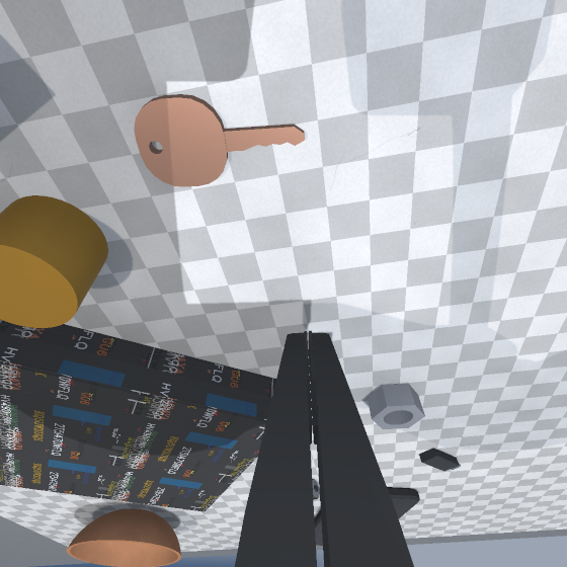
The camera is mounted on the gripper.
measured depth of the surface at (54, 76)	10.0 centimeters.
the key along-axis offset from the jaw tips	1.6 centimeters.
hand lateral shift for the plug	Right 10.1 centimeters.
